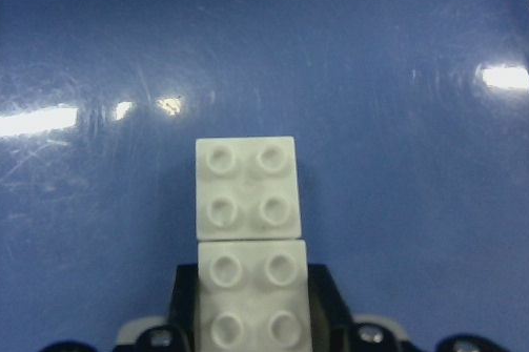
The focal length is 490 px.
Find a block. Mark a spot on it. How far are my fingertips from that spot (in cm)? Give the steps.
Where the fingertips would meet: pixel (251, 294), depth: about 16.0 cm
Block: pixel (247, 179), depth: about 15.5 cm
Ahead = object depth - fingertip depth = 15.5 - 16.0 = -0.5 cm
Right of the fingertips: about -0.2 cm
Down from the fingertips: about -3.8 cm
Distance = sqrt(ahead^2 + right^2 + down^2) = sqrt((-0.5)^2 + (-0.2)^2 + (-3.8)^2) = 3.8 cm
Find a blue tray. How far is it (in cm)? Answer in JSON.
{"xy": [83, 19], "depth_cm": 19.8}
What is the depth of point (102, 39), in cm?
19.5
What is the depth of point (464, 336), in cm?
10.7
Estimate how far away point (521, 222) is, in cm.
17.0
